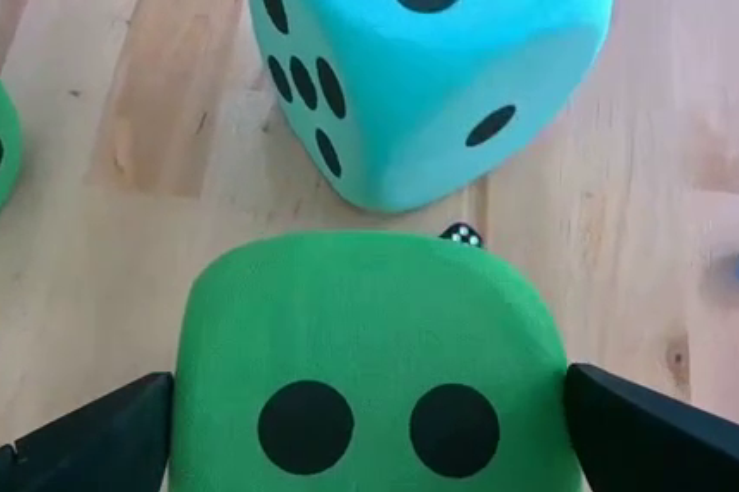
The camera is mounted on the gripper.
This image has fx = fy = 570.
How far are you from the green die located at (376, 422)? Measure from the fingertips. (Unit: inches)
0.3 in.

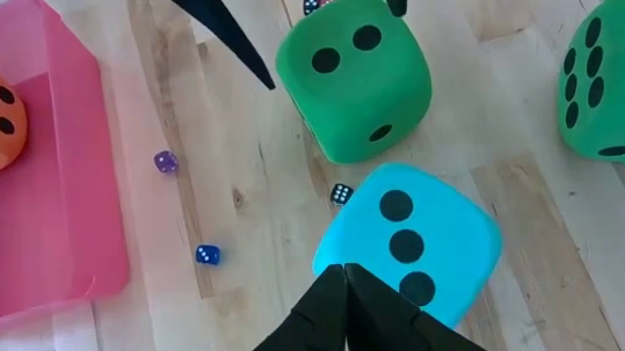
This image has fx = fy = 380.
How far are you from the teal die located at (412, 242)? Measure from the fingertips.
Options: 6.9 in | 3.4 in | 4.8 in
3.4 in

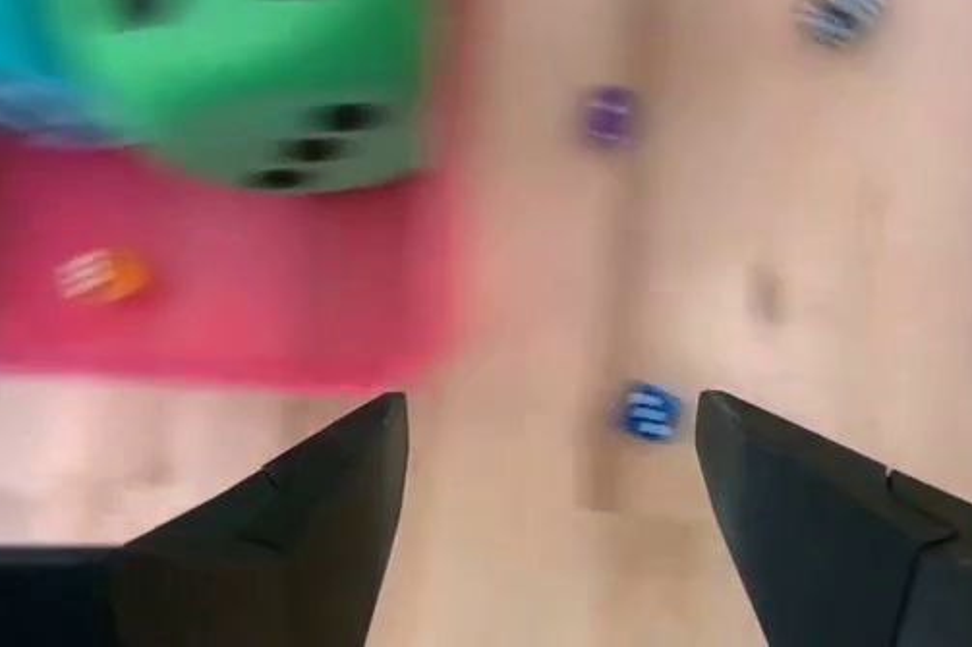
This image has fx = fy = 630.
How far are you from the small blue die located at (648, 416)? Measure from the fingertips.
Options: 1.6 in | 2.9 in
2.9 in

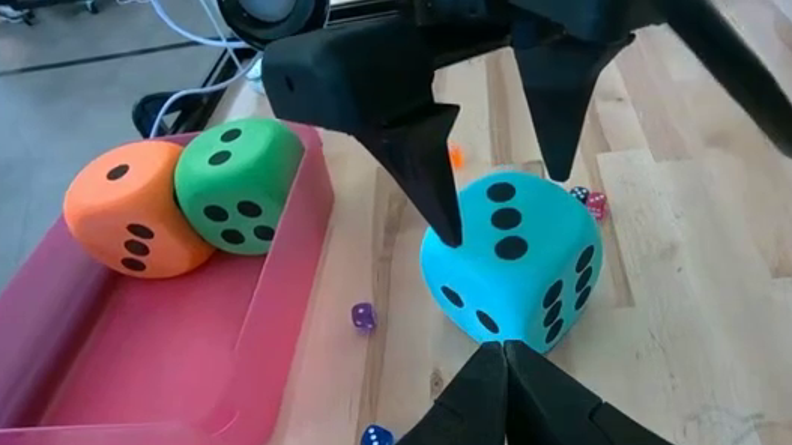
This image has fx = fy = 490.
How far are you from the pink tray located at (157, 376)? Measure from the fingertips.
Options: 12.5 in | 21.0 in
12.5 in

